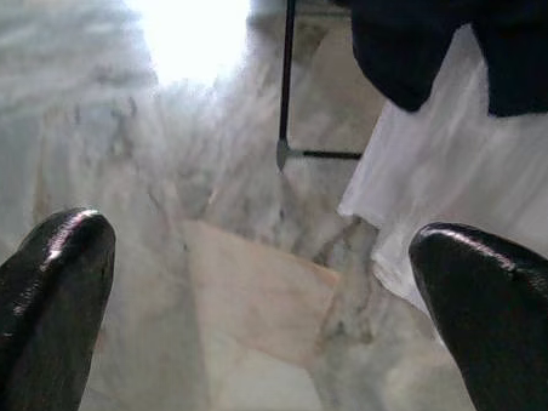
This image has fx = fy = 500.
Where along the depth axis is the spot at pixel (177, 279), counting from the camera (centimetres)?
Approx. 89.3 cm.
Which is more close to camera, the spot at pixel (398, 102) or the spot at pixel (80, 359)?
The spot at pixel (80, 359).
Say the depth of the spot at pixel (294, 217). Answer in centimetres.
Approx. 100.1 cm.
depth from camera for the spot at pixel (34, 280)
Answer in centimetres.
Approx. 6.7 cm.
